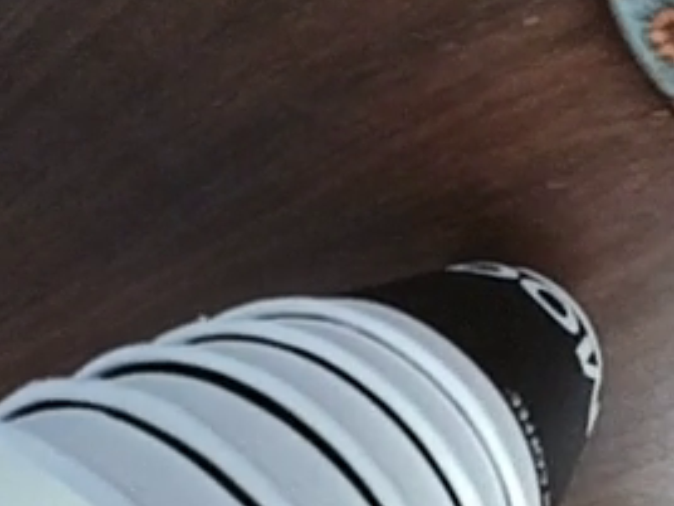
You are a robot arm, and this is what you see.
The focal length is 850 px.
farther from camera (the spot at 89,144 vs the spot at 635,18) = spot at 89,144
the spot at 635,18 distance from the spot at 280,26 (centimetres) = 12
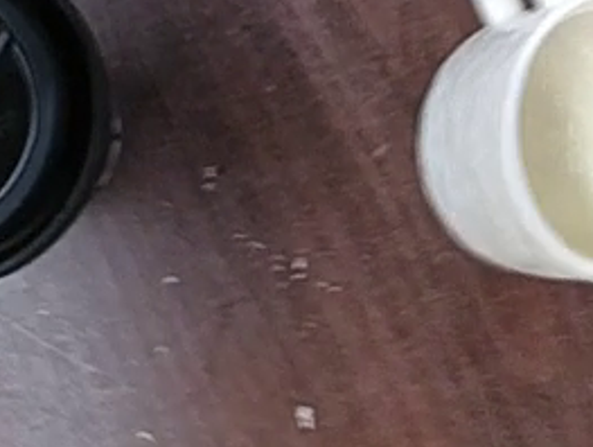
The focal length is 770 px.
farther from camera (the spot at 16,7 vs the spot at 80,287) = spot at 80,287
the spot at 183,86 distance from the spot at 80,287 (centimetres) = 9
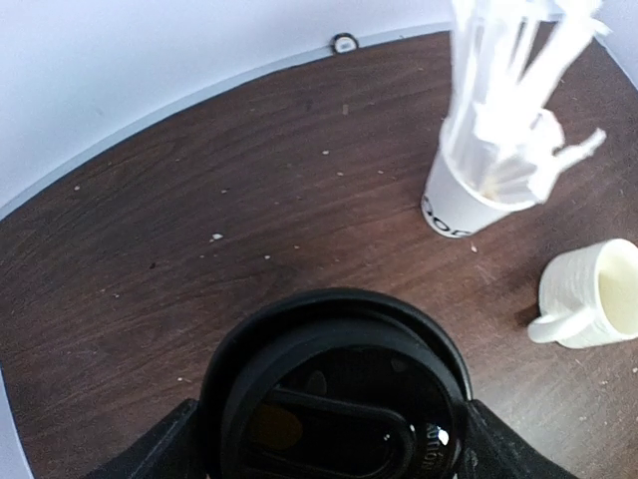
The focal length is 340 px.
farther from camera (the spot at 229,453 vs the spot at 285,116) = spot at 285,116
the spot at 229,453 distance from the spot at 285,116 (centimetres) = 34
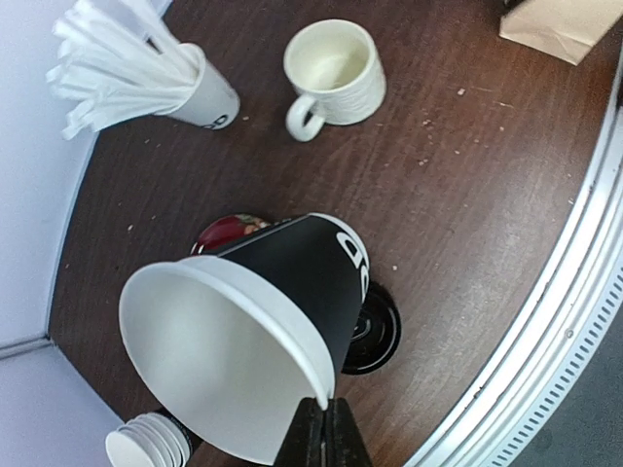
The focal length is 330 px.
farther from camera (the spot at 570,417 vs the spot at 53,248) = spot at 53,248
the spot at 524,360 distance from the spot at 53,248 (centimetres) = 83
